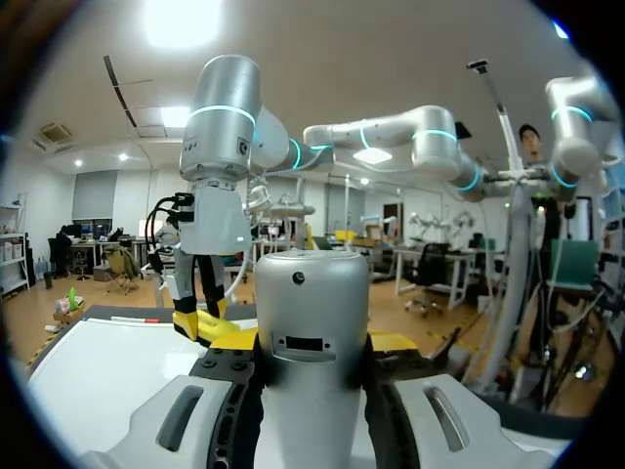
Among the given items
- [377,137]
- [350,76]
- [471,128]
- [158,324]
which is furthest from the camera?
[471,128]

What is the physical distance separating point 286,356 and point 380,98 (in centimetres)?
271.6

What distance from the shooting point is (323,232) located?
4765 mm

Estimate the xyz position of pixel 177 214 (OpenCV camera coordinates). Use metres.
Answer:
(-0.160, -0.031, 0.196)

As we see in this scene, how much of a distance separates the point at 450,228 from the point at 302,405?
3348mm

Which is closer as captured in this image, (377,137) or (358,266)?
(358,266)

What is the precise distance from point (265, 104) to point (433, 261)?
2959 millimetres

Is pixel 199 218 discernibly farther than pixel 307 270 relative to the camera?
Yes

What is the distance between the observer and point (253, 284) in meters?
3.397

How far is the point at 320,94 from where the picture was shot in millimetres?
2020

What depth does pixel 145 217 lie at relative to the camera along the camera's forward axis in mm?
3396

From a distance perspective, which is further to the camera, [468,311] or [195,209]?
[468,311]

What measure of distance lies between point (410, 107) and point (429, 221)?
1.997m

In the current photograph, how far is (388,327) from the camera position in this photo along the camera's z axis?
196.6cm

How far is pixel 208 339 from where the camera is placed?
22.8 cm

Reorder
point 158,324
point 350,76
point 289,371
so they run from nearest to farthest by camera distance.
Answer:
point 289,371, point 158,324, point 350,76

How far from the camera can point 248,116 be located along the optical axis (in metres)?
0.221

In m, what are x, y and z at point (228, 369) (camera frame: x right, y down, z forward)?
(-0.034, 0.049, 0.063)

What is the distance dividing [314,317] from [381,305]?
2.897 metres

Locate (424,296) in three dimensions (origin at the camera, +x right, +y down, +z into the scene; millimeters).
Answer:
(1694, 867, 2901)

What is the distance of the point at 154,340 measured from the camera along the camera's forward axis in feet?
0.872

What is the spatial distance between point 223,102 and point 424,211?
511.7cm

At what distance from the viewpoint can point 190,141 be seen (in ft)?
0.625
